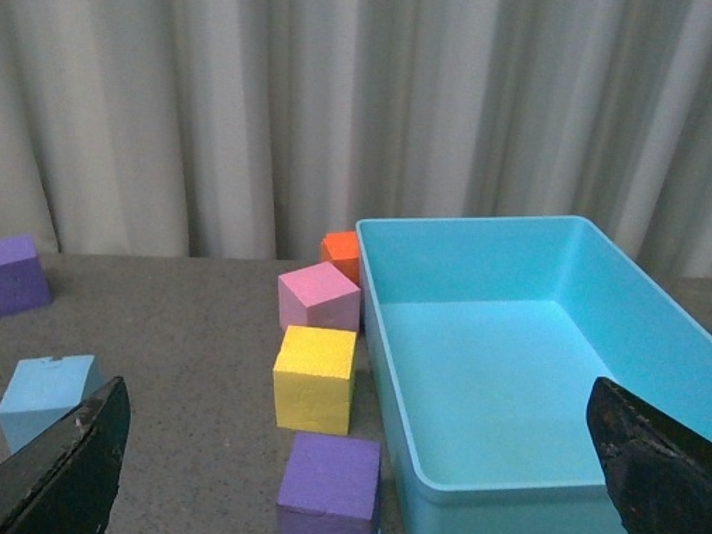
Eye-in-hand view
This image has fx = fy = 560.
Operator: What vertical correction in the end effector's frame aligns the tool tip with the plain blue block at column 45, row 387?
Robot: 217 mm down
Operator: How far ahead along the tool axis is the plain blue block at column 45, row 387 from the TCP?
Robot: 239 mm
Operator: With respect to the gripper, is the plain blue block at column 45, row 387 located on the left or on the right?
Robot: Left
